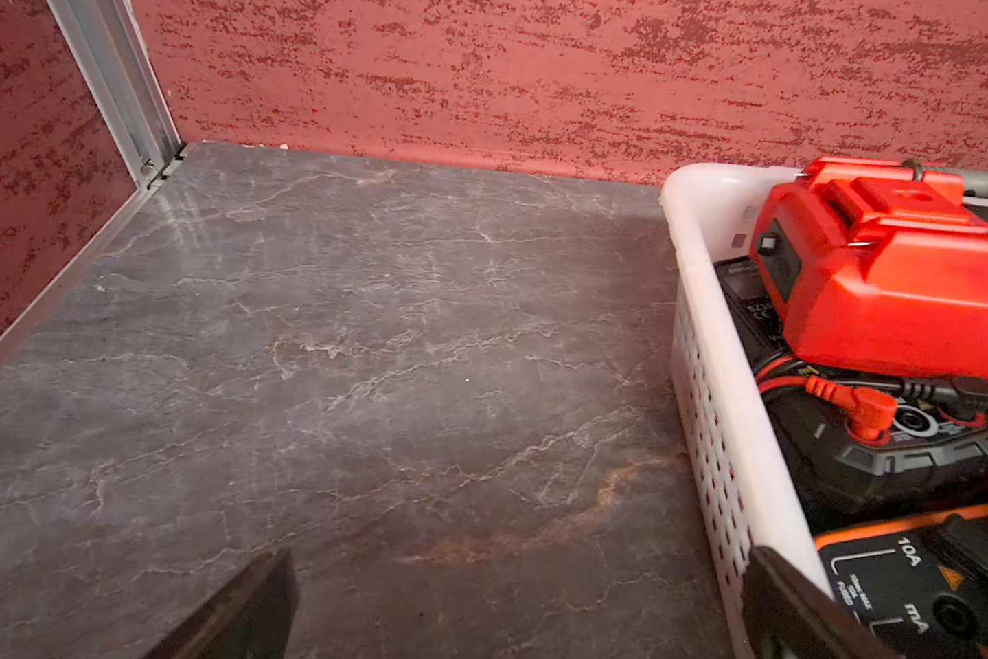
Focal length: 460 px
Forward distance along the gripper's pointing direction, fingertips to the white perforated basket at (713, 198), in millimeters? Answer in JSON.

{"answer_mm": 166}

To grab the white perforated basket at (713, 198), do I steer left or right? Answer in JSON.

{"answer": "right"}

